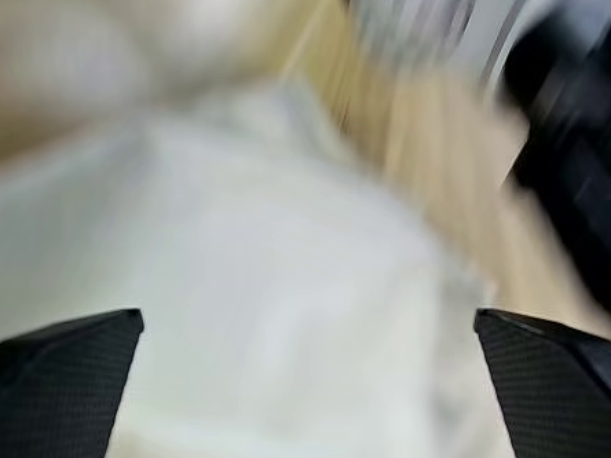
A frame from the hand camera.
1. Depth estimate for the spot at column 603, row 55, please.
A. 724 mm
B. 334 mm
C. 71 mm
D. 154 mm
D
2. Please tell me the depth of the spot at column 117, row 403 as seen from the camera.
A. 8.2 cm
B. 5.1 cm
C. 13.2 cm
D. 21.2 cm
A
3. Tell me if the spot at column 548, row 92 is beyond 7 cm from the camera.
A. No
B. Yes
B
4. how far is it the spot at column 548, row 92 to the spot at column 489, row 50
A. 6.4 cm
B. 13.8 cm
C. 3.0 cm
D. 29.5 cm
C
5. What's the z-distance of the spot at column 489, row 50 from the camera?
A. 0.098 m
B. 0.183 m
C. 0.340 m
B
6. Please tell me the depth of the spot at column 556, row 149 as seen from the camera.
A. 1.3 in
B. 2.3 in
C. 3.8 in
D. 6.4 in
D
